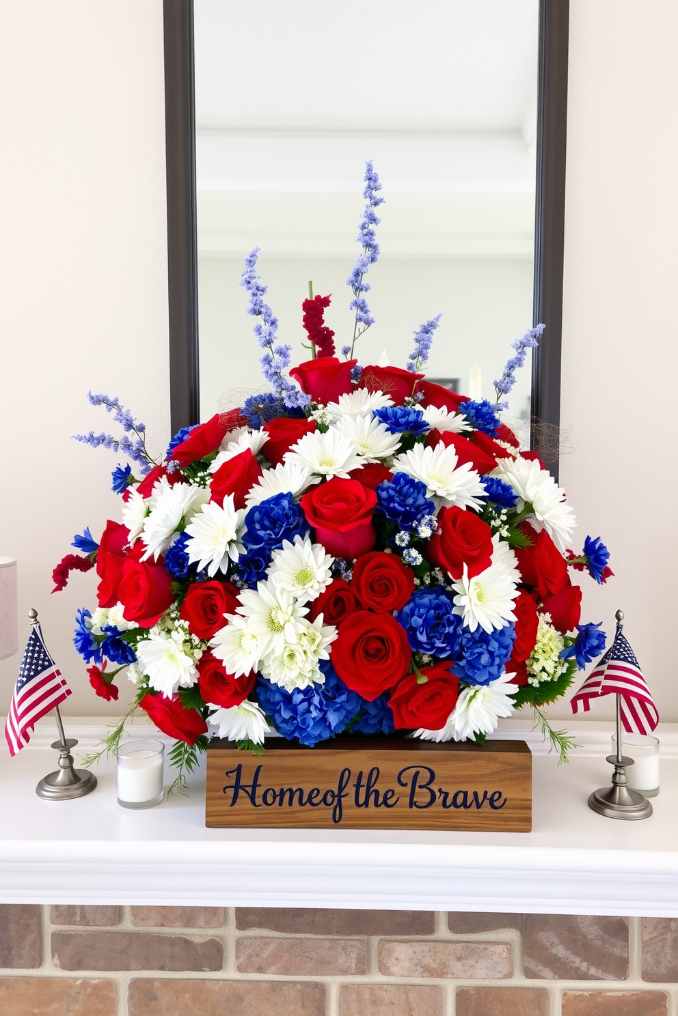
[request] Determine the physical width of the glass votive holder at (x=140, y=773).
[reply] Approximately 4.2 cm.
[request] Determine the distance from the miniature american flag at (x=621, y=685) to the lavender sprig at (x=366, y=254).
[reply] Around 51.1 cm.
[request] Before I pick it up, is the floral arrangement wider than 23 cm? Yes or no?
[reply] Yes.
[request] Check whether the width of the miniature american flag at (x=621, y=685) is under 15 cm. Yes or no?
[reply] Yes.
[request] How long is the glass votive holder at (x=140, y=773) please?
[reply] Probably 6.3 cm.
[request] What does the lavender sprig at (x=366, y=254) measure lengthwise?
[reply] I'd put the lavender sprig at (x=366, y=254) at 20.7 cm.
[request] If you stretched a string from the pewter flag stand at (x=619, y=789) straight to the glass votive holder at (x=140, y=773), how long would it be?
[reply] Around 45.9 cm.
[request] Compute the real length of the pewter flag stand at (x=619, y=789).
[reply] About 19.8 cm, I think.
